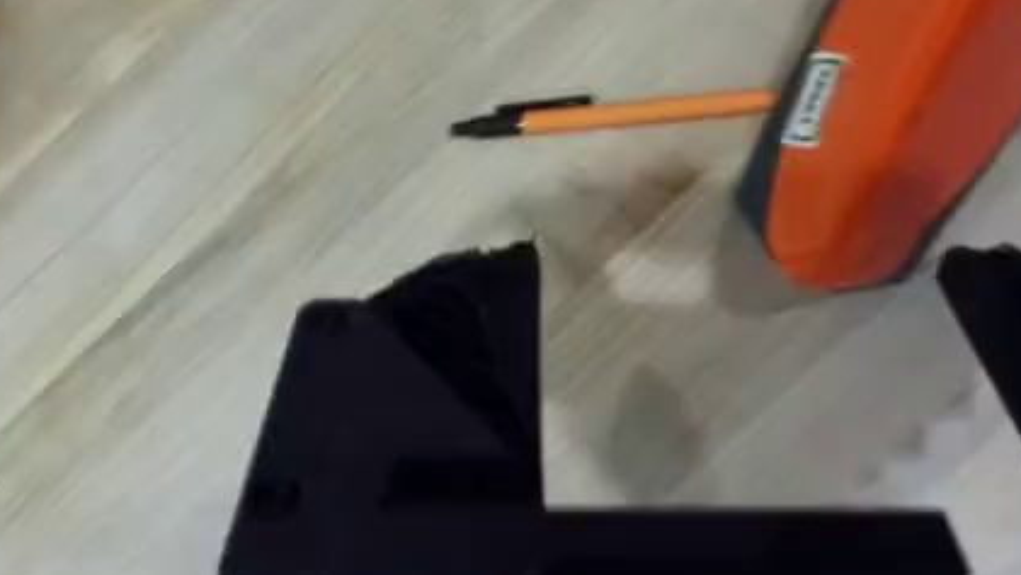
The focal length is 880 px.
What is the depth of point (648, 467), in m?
0.379
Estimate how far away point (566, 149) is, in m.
0.395
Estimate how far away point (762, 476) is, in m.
0.371
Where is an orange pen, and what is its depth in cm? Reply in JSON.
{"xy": [622, 115], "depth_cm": 38.6}
